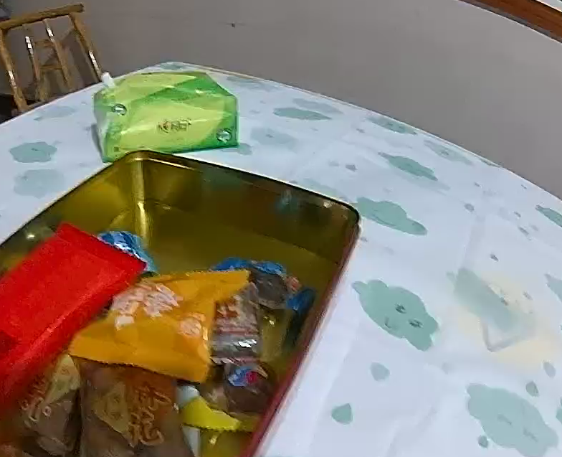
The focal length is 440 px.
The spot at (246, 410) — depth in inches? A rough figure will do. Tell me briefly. 7 inches or so.
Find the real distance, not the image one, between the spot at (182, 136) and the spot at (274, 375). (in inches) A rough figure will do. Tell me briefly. Just about 11 inches.
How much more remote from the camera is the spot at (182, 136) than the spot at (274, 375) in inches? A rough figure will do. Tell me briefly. 8 inches more distance.
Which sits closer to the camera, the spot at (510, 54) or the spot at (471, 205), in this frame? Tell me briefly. The spot at (471, 205), I think.
